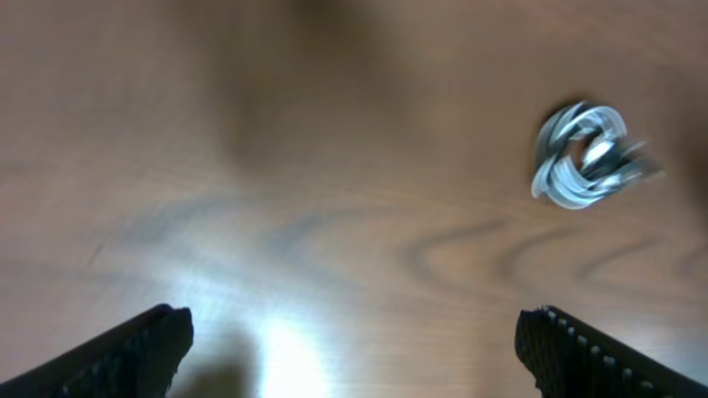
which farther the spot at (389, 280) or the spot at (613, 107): the spot at (613, 107)
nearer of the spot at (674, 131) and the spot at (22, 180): the spot at (22, 180)
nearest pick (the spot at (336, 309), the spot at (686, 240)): the spot at (336, 309)
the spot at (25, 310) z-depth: 24 cm
